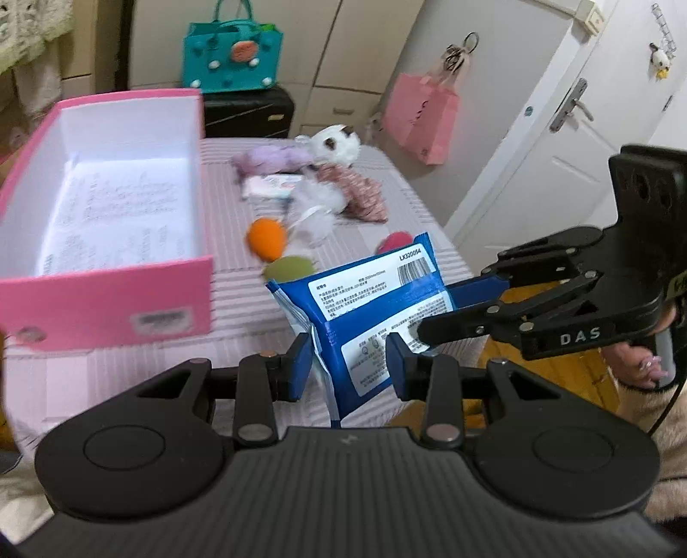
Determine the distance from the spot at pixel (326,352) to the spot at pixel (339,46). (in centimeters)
around 121.8 cm
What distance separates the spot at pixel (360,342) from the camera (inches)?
around 6.5 in
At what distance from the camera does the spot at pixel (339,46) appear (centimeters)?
around 100.9 cm
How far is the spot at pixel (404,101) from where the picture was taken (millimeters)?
around 1064 mm
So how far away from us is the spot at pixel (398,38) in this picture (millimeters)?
around 1061 mm
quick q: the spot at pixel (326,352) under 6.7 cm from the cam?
no
